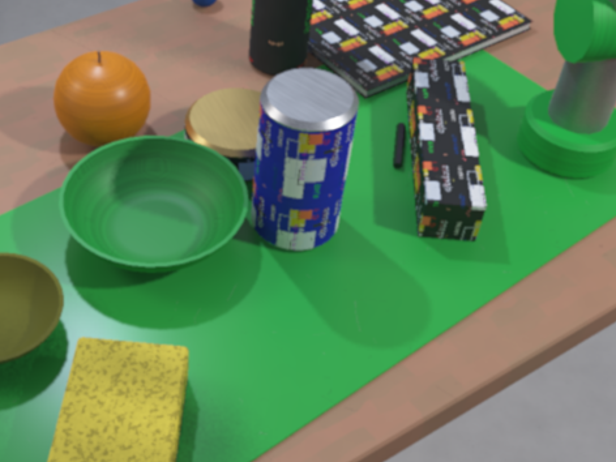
The box seen at column 444, row 152 sits 74.8cm from the camera.
From the viewpoint of this photo, the point at column 360, row 132 is 81.5cm away.
The distance from the camera to the point at column 97, row 440 comes out to 54.5cm.
Looking through the camera, the point at column 105, row 229 is about 70.2cm away.
The point at column 461, row 231 appears at a camera distance of 72.8cm.
Looking through the camera, the point at column 608, row 118 is about 78.5cm away.
Of the two, the point at column 308, row 290 and the point at column 492, row 34, the farther is the point at column 492, row 34.
Going straight from the box seen at column 444, row 152 to the point at column 461, row 231 covers 6.5cm.
